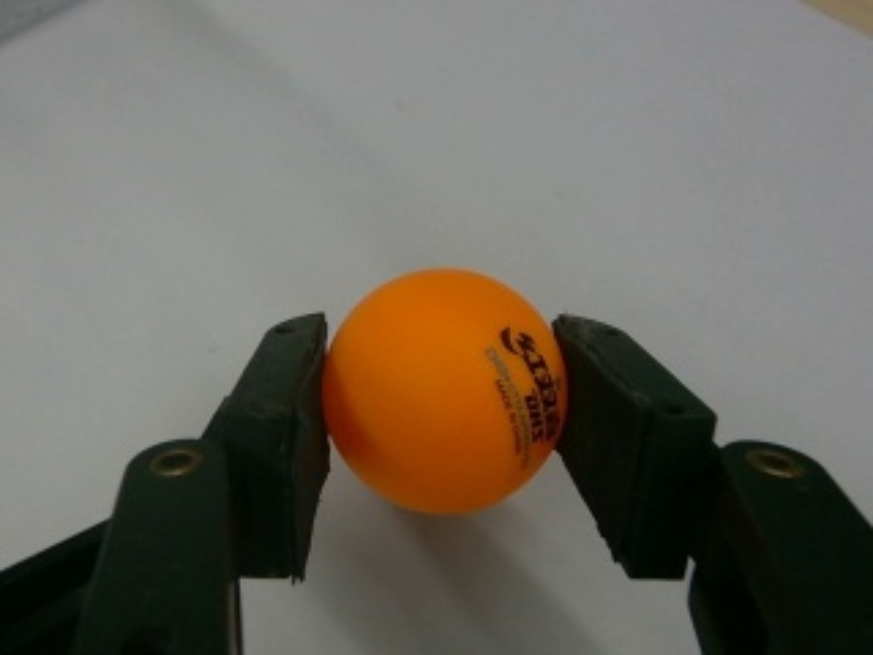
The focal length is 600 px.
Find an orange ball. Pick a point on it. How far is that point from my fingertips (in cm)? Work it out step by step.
Where the fingertips would meet: pixel (438, 361), depth ~ 11.2 cm
Orange ball: pixel (443, 391), depth ~ 6.9 cm
Ahead = object depth - fingertip depth = 6.9 - 11.2 = -4.3 cm
Right of the fingertips ~ -0.3 cm
Down from the fingertips ~ 0.1 cm
Straight-line distance = sqrt(ahead**2 + right**2 + down**2) = sqrt((-4.3)**2 + (-0.3)**2 + 0.1**2) = 4.3 cm
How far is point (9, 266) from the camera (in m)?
0.155
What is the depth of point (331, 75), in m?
0.189
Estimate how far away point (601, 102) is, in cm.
18.8
